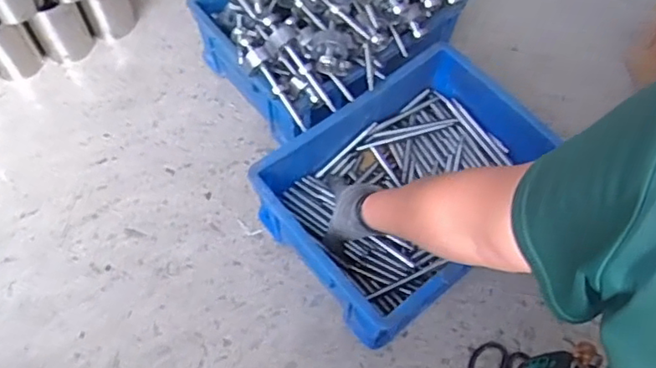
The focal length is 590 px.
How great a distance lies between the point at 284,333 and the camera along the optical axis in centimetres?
86.1

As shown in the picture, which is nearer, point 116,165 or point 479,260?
point 479,260

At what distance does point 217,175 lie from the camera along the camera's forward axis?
98.6cm

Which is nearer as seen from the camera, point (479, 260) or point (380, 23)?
point (479, 260)

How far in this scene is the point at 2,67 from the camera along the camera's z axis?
1.046 meters

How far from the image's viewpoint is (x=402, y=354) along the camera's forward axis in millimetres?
854

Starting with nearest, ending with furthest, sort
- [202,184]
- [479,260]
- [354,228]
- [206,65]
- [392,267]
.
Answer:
[479,260] → [354,228] → [392,267] → [202,184] → [206,65]

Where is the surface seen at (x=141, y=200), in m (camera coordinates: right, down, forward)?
(-0.303, 0.027, 0.954)

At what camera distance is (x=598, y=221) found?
1.045 feet

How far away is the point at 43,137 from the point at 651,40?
1.079m

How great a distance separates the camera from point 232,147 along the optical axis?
1.013 m

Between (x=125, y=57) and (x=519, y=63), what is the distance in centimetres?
73.9

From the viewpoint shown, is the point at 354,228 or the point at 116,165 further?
the point at 116,165

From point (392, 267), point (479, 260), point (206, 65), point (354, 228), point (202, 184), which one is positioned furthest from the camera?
point (206, 65)

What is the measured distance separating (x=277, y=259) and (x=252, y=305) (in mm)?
82

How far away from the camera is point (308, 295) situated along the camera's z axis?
89.1cm

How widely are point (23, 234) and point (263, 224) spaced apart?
0.377 m

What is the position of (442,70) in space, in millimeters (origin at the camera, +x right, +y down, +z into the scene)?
(187, -186, 960)

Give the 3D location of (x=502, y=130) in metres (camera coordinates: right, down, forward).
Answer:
(0.285, -0.088, 0.956)

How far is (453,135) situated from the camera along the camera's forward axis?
3.176 feet

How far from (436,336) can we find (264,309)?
0.258 meters

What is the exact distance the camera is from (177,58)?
42.96 inches

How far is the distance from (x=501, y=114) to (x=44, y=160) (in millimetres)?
763
